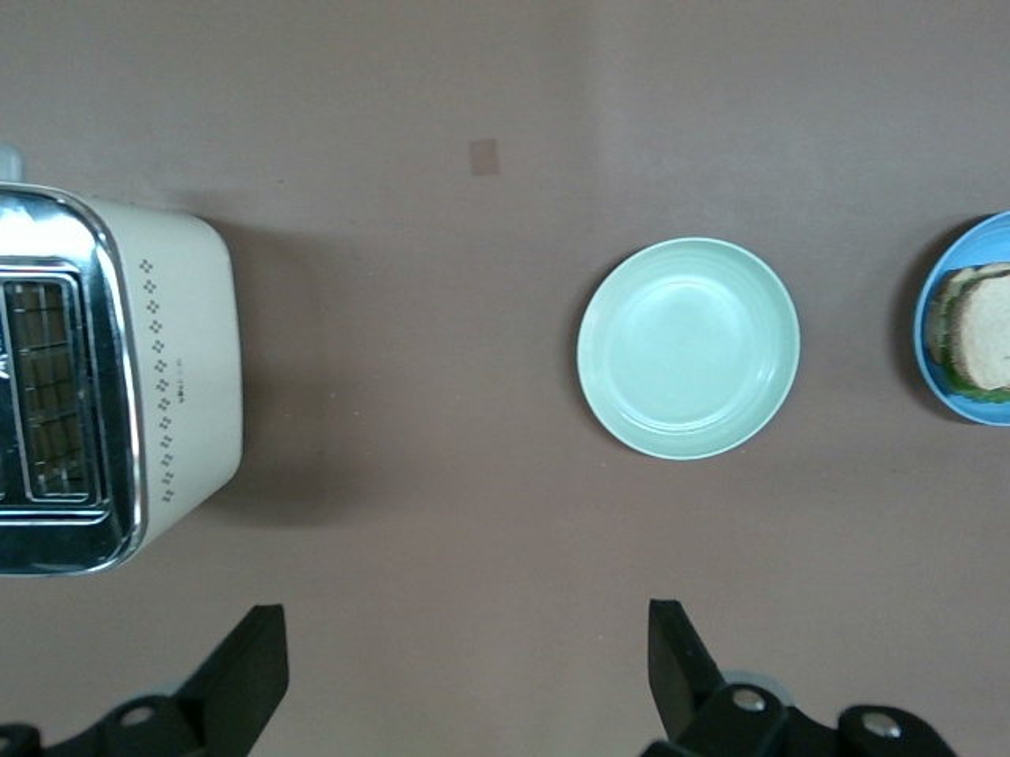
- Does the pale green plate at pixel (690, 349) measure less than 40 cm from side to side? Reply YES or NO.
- YES.
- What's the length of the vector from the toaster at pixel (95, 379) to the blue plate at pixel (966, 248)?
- 69.9 cm.
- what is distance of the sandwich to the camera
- 53.4 cm.
